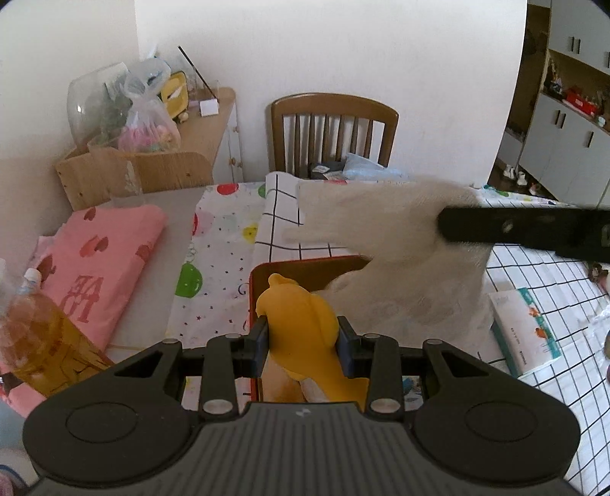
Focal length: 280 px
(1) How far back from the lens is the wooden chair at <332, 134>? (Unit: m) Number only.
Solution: 1.022
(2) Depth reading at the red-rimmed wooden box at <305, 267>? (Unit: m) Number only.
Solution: 0.286
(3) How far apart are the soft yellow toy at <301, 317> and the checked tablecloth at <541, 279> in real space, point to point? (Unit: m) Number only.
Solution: 0.445
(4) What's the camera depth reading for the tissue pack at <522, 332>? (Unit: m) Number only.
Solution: 0.254
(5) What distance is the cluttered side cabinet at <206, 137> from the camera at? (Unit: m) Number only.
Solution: 0.612
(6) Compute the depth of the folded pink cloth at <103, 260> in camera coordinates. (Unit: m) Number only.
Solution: 0.329
